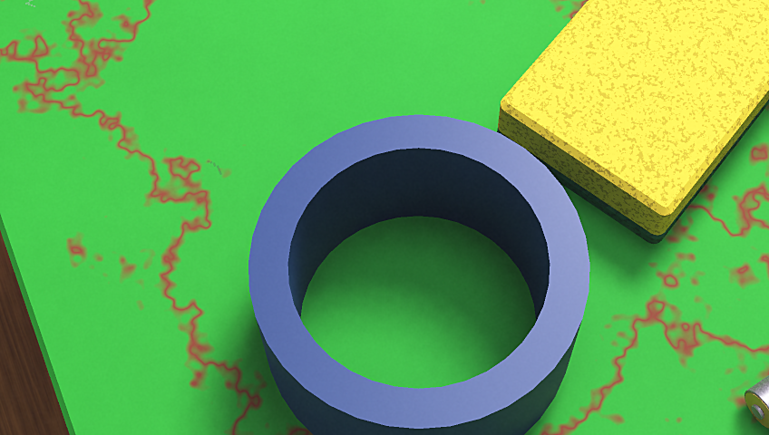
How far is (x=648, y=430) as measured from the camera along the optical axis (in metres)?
0.428

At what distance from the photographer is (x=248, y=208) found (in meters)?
0.463

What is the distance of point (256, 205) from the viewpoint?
1.520ft

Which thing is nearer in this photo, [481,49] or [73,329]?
[73,329]

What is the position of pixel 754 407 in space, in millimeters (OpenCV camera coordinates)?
(113, 58, 421)

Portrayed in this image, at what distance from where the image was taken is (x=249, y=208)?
1.518ft

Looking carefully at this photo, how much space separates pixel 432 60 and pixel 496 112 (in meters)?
0.031

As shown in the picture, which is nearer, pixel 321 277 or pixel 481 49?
pixel 321 277

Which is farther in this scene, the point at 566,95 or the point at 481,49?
the point at 481,49

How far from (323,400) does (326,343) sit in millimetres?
59

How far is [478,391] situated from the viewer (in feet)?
1.260

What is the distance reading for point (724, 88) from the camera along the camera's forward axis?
0.451 metres

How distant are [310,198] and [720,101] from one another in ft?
0.461

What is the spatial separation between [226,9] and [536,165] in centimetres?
14.5

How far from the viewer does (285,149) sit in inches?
18.59

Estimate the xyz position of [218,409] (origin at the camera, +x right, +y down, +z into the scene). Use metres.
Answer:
(-0.052, 0.060, 0.433)

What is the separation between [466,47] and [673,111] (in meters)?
0.081

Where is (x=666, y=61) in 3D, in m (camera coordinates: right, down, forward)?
(0.093, -0.052, 0.456)

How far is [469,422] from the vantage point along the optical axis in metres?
0.381

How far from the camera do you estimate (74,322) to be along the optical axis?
17.57 inches
